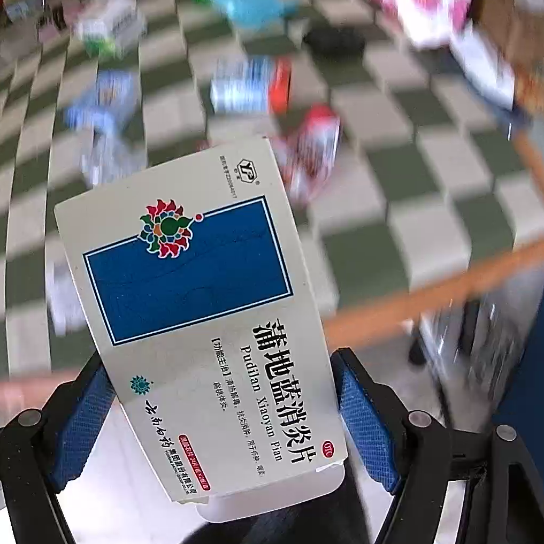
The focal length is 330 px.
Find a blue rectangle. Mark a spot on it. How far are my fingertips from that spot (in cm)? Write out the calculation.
Where the fingertips would meet: pixel (226, 355), depth ≈ 12.9 cm
Blue rectangle: pixel (230, 268), depth ≈ 9.8 cm
Ahead = object depth - fingertip depth = 9.8 - 12.9 = -3.1 cm
Right of the fingertips ≈ 0.1 cm
Down from the fingertips ≈ -3.5 cm
Total distance = √(ahead² + right² + down²) = √((-3.1)² + 0.1² + (-3.5)²) = 4.7 cm
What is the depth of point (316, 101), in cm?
33.3
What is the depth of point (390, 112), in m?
0.311
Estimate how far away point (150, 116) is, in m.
0.374
